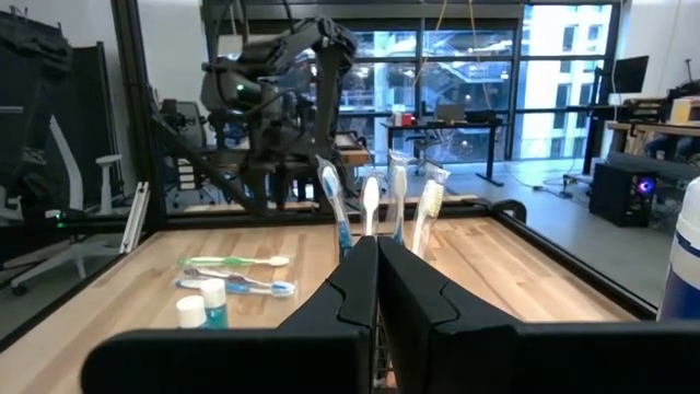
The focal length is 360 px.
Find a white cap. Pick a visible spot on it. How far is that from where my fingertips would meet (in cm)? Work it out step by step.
Where the fingertips would meet: at (382, 255), depth ~ 10.9 cm
White cap: at (212, 288), depth ~ 33.3 cm
Ahead = object depth - fingertip depth = 33.3 - 10.9 = 22.4 cm
Right of the fingertips ~ -13.7 cm
Down from the fingertips ~ 6.9 cm
Distance = sqrt(ahead**2 + right**2 + down**2) = sqrt(22.4**2 + (-13.7)**2 + 6.9**2) = 27.1 cm
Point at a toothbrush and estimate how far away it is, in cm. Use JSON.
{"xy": [431, 197], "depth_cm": 29.4}
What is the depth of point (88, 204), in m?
2.209
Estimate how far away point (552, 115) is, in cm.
446.6
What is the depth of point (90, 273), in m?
0.558
